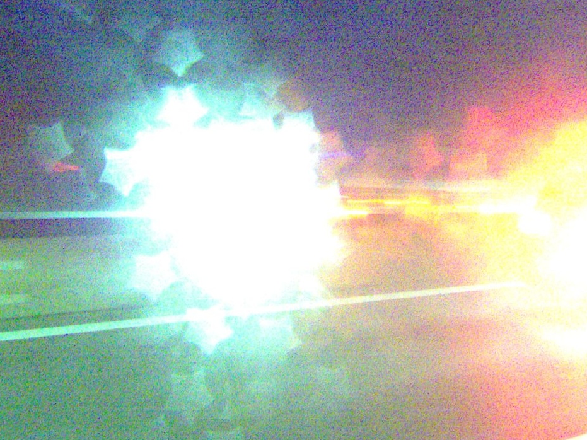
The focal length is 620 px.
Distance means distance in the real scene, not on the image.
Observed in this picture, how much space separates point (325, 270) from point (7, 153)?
35.4 meters

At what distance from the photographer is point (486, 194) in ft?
18.4

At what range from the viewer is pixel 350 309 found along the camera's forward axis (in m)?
7.01

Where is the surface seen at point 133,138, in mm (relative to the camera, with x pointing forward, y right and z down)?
(54780, -14361, -6992)

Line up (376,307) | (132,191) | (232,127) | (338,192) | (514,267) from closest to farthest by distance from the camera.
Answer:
(514,267), (376,307), (232,127), (338,192), (132,191)

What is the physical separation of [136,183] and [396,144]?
34.2 meters

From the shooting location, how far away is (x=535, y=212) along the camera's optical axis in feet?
17.7

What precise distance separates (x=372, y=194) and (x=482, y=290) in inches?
823

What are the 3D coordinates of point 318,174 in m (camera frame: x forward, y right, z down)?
(24.39, 0.94, -1.71)

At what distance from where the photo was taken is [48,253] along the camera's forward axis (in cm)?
673

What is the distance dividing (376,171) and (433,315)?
18.9 m

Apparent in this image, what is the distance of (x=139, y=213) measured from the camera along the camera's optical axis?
10.2 m

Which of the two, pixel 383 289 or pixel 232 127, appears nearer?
pixel 383 289

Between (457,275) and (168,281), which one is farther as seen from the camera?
(168,281)

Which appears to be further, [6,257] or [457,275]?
[6,257]

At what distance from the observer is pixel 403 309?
274 inches

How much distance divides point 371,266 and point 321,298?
162 cm

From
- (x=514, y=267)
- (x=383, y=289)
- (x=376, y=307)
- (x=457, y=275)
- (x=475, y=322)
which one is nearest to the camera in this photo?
(x=514, y=267)

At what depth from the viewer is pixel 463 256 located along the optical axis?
574 cm

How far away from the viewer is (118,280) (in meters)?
7.10

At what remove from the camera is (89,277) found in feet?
22.7

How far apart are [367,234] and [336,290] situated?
1212mm

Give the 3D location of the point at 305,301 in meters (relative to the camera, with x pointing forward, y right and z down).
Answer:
(7.62, 0.13, 0.95)
